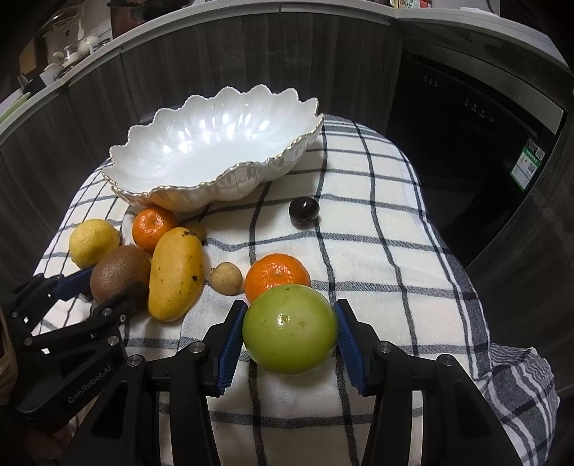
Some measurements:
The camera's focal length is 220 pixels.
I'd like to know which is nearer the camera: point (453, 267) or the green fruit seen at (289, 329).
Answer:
the green fruit seen at (289, 329)
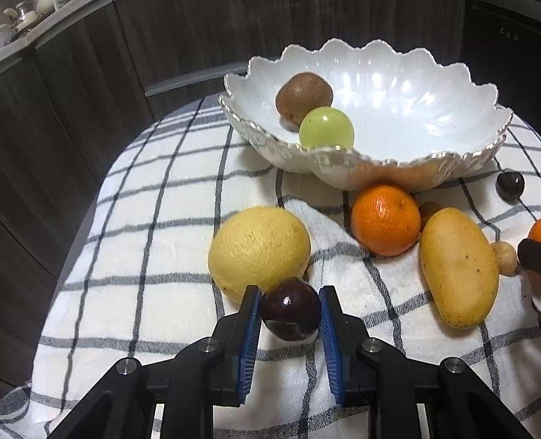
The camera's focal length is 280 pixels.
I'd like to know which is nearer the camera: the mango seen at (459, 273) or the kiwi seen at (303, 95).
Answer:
the mango
